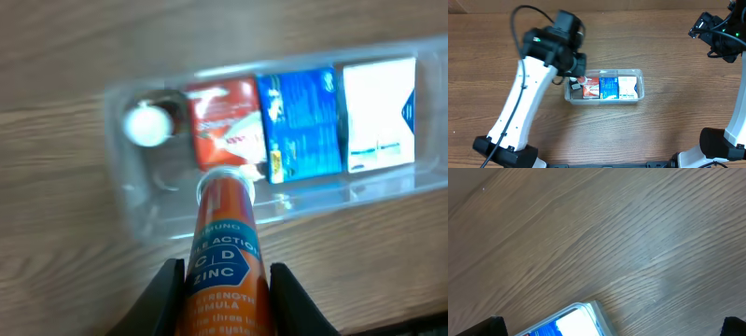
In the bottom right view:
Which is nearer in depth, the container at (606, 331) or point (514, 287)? the container at (606, 331)
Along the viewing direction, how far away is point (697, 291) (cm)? ~40.7 centimetres
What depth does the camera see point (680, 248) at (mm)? ~417 millimetres
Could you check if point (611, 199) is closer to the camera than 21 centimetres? no
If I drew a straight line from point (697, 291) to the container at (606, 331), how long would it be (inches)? ~7.3 inches
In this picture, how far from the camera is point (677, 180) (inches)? ~16.5 inches
